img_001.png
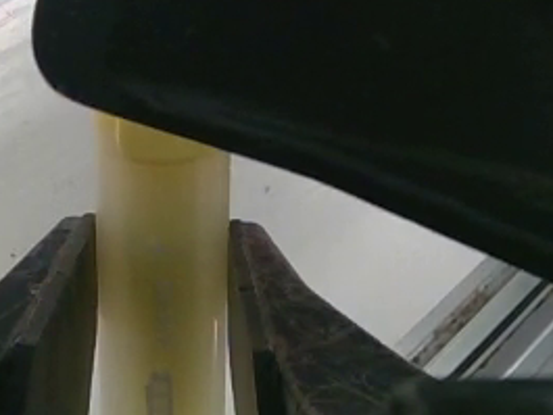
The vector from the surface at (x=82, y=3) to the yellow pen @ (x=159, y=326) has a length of 8.0 cm.
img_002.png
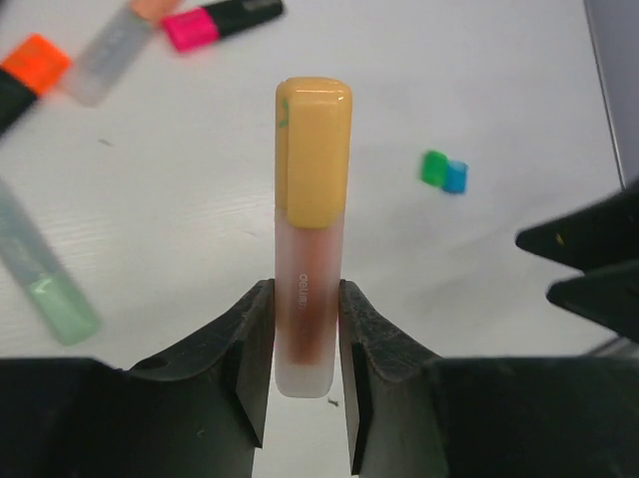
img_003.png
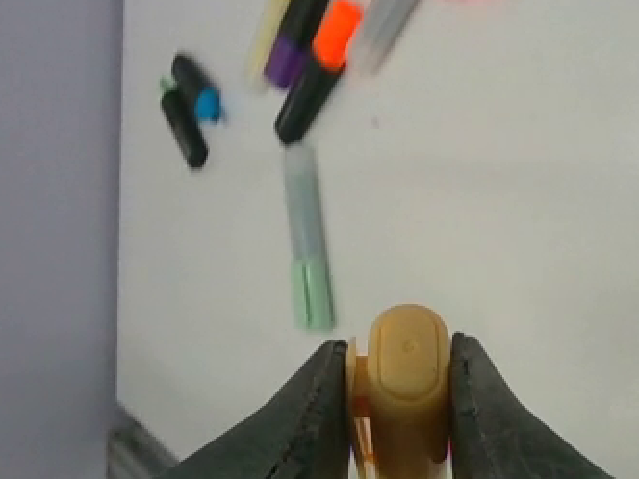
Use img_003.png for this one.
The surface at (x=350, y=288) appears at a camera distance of 45.5 cm.
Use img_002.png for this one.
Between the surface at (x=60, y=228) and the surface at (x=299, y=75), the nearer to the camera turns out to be the surface at (x=60, y=228).
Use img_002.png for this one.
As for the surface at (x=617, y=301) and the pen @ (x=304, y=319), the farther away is the surface at (x=617, y=301).
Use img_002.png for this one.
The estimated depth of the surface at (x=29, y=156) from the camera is 24.9 cm.
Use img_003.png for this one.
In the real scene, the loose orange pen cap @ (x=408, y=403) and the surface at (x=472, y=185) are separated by 24.8 cm, point to point.
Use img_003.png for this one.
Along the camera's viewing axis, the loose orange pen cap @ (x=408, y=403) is 13.0 cm out.
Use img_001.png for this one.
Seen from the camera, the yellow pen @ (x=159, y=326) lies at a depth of 14.4 cm.
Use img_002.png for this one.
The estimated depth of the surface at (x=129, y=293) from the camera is 26.8 cm.
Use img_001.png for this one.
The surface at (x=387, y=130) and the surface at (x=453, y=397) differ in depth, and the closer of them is the surface at (x=453, y=397).
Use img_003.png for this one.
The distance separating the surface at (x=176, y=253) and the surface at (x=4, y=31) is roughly 23.4 cm.
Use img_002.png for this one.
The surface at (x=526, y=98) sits 48.6 cm from the camera.
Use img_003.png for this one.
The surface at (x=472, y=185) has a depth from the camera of 36.5 cm.
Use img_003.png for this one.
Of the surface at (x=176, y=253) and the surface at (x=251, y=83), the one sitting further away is the surface at (x=176, y=253).
